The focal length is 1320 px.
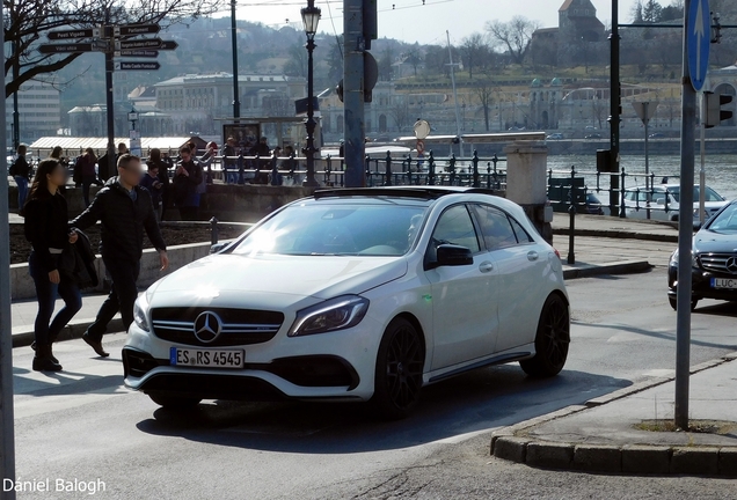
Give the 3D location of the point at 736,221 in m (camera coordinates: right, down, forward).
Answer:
(4.28, -0.33, 15.31)

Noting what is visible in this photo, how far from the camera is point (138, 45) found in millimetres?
17047

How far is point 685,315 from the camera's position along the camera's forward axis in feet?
22.2

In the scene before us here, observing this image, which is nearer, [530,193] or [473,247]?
[473,247]

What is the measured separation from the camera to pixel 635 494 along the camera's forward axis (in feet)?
19.0

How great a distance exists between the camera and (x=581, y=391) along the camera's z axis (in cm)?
895

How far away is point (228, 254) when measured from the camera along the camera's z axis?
862 cm

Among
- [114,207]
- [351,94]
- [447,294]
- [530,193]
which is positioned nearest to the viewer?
[447,294]

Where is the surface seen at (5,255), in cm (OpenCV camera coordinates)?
(-111, 2, 403)

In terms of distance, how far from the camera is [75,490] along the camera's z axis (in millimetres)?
5891

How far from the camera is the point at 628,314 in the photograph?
14.5 m

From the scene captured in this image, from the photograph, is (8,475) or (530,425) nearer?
(8,475)

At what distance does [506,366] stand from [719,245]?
4.98m

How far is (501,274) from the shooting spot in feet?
29.1

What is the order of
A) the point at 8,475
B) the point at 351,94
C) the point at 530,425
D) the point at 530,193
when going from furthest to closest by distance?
1. the point at 530,193
2. the point at 351,94
3. the point at 530,425
4. the point at 8,475

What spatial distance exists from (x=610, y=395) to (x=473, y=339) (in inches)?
37.5

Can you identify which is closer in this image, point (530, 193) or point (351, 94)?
point (351, 94)

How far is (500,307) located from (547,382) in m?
0.89

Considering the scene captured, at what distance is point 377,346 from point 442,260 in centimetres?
97

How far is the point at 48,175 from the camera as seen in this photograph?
9.96m

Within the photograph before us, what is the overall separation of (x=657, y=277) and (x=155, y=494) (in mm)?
15043

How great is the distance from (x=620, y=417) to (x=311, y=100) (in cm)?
2973

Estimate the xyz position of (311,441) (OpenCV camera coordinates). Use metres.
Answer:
(-0.31, 1.03, 7.10)
